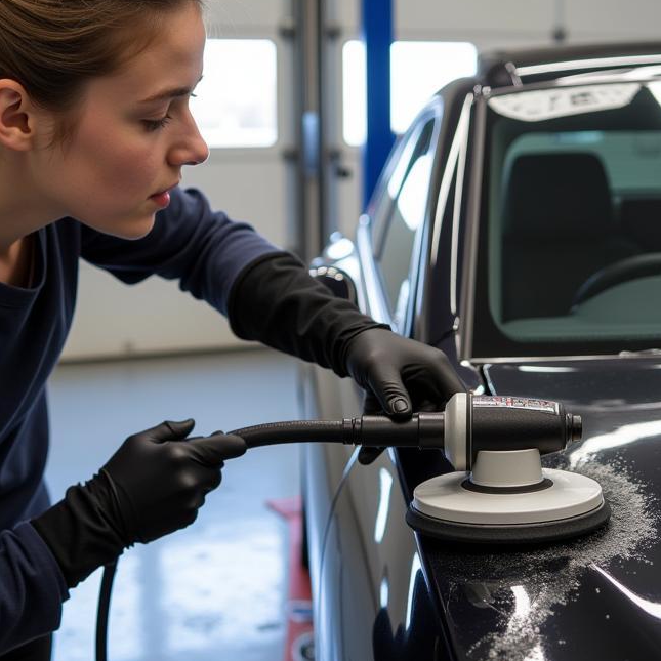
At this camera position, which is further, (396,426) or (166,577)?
(166,577)

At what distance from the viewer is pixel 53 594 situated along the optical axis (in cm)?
95

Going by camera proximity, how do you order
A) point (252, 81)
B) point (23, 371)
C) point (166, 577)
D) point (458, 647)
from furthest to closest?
1. point (252, 81)
2. point (166, 577)
3. point (23, 371)
4. point (458, 647)

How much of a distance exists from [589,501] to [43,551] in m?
0.52

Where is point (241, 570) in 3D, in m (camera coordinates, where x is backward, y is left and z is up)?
(-3.02, 0.28, -0.74)

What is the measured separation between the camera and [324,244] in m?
6.78

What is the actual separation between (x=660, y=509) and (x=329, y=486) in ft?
2.02

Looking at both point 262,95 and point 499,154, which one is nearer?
point 499,154

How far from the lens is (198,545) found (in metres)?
3.21

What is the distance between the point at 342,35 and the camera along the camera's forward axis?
6688mm

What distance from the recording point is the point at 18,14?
2.97ft

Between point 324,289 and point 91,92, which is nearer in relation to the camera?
point 91,92

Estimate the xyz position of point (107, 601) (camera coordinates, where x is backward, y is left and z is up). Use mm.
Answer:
(-1157, 266, -322)

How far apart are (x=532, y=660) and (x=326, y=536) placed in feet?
1.96

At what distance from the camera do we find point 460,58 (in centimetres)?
699

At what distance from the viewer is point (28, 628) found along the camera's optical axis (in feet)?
3.11

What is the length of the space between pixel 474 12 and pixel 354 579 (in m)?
6.44

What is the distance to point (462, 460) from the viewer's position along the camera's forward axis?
90 cm

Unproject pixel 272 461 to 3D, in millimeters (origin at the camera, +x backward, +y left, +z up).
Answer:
(-4117, 246, -551)

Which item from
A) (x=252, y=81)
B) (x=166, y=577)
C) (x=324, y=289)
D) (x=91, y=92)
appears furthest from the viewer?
(x=252, y=81)

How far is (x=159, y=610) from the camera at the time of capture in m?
2.77

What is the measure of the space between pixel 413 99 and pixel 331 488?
5.89 metres

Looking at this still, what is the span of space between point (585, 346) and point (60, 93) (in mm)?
773
